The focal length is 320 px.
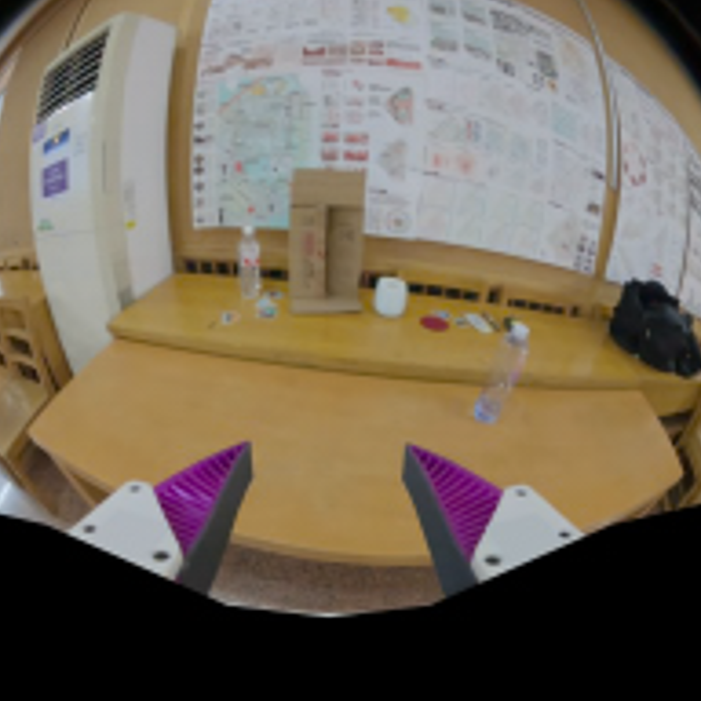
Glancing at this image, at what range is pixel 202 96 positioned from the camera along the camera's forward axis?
782mm

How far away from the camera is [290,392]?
0.689 metres

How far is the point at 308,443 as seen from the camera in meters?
0.572

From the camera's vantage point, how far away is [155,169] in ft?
2.684

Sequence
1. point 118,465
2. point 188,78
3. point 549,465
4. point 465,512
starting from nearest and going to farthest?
point 465,512, point 118,465, point 549,465, point 188,78

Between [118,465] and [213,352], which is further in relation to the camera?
[213,352]

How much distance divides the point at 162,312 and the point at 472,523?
98.1 cm

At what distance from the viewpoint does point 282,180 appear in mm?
970

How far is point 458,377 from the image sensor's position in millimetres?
757

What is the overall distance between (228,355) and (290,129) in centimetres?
77.1

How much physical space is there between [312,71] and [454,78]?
0.489 metres

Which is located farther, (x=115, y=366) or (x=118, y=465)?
(x=115, y=366)

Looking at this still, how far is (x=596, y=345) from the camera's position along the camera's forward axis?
92.5 cm

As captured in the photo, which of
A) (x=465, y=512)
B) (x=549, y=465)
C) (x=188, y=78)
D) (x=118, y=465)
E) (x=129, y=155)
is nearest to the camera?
(x=465, y=512)

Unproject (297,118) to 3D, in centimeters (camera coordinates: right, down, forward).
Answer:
(-16.5, -77.1, 85.0)

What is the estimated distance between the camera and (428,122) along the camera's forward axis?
83.4cm

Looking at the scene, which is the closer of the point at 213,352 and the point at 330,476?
the point at 330,476

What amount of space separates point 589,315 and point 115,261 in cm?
186.6

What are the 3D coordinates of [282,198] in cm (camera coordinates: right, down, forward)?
(-23.0, -52.5, 100.5)

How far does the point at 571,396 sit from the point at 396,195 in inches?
33.22

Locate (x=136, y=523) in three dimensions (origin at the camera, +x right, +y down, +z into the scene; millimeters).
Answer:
(-64, 55, 70)

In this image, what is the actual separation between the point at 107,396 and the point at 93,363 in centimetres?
17.2

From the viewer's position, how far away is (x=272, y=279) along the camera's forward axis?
1173 mm
